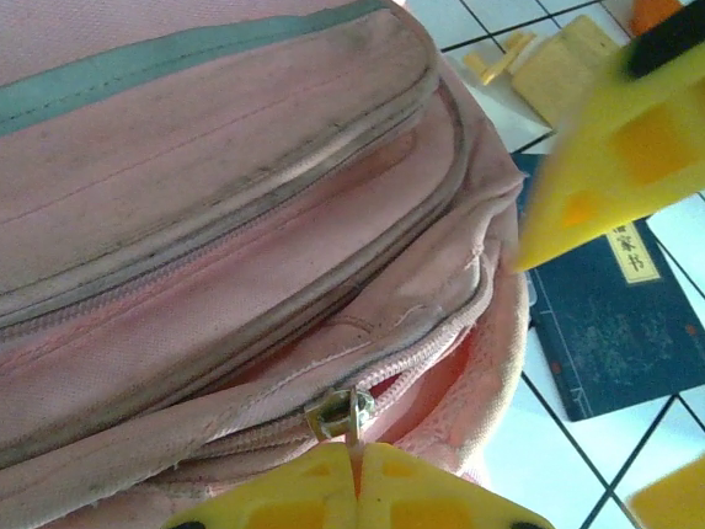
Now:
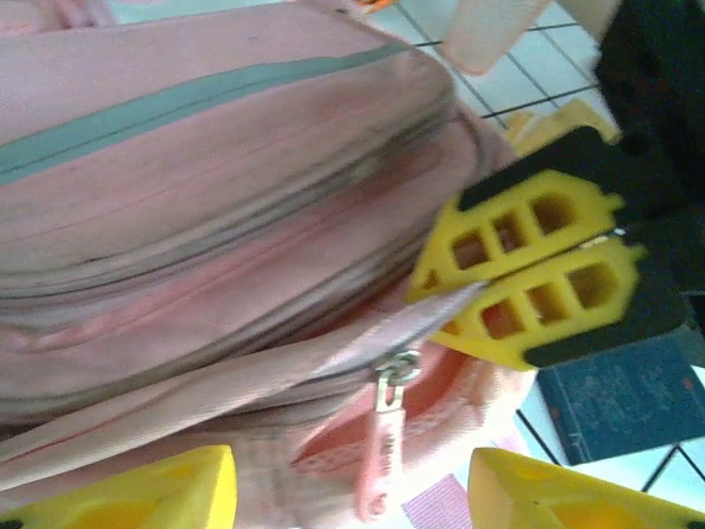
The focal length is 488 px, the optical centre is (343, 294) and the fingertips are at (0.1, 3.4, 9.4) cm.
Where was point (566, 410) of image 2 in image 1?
[567, 364]
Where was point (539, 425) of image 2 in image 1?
[539, 380]
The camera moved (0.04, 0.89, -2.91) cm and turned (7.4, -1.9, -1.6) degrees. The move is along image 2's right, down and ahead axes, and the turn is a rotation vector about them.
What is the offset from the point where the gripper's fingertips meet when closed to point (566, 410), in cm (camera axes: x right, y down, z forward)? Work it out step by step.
Same point in image 1: (567, 364)
Lens distortion: small
Without the rotation = (567, 364) rotated by (-7.4, 1.9, 1.6) degrees = (591, 438)
Disparity in y = 438 − 410 = 28 px
Pixels from centre = 438 − 294 = 144 px
Depth = (focal length × move down − pixels from centre × move ahead) ÷ disparity = (488 × 0.89 − 144 × (-2.91)) ÷ 28 = (434.32 − (-419.04)) ÷ 28 = 853.36 ÷ 28 = 30.5 cm
Right of the camera ≈ 14.1 cm
Down from the camera ≈ 7.3 cm
Offset = (right, down, depth) − fingertips = (14.1, 7.3, 30.5) − (0.1, 3.4, 9.4) = (14.0, 3.9, 21.1) cm
Would the fingertips close on that exact spot? no
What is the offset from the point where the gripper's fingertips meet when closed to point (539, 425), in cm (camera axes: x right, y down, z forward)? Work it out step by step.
Same point in image 1: (539, 380)
Lens distortion: small
Without the rotation = (539, 380) rotated by (-7.4, 1.9, 1.6) degrees = (561, 455)
Disparity in y = 455 − 425 = 30 px
Pixels from centre = 455 − 294 = 161 px
Depth = (focal length × move down − pixels from centre × move ahead) ÷ disparity = (488 × 0.89 − 161 × (-2.91)) ÷ 30 = (434.32 − (-468.51)) ÷ 30 = 902.83 ÷ 30 = 30.1 cm
Right of the camera = (x − centre x) × depth ÷ focal length = (539 − 343) × 30.1 ÷ 488 = 12.1 cm
Down from the camera = (y − centre y) × depth ÷ focal length = (425 − 294) × 30.1 ÷ 488 = 8.1 cm
Offset = (right, down, depth) − fingertips = (12.1, 8.1, 30.1) − (0.1, 3.4, 9.4) = (12.0, 4.7, 20.7) cm
Would the fingertips close on that exact spot? no
